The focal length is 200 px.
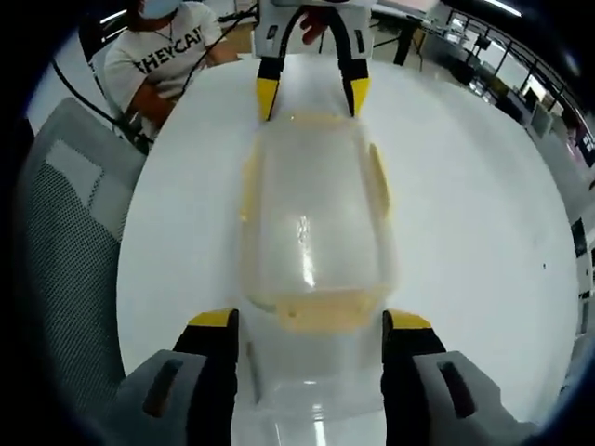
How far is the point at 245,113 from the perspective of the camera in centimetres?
20.5

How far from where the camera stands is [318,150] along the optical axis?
18.0 centimetres

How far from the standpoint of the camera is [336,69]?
0.268m

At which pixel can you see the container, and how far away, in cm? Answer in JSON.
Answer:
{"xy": [316, 215], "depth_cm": 15.4}

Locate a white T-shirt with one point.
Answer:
[153,56]

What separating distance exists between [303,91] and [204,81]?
202 mm

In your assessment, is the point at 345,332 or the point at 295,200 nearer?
the point at 345,332

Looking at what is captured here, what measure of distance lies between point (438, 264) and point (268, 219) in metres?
0.149

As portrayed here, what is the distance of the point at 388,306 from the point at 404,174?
0.126 meters

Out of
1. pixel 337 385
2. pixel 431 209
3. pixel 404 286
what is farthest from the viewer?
pixel 431 209

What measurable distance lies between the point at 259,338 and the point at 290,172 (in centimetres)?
13.6

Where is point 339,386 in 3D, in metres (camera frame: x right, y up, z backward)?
(0.025, -0.114, -0.105)

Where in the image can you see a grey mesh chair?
[70, 242]

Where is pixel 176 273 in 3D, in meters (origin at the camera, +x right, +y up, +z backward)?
(-0.104, -0.039, -0.132)

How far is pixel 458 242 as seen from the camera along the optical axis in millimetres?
148

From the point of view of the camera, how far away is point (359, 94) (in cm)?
16.6

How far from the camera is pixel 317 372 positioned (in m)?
0.109

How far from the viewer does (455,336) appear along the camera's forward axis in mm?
115

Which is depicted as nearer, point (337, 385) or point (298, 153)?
point (337, 385)

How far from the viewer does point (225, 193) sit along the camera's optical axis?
0.160 meters

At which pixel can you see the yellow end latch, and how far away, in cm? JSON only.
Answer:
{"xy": [358, 316], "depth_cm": 12.5}
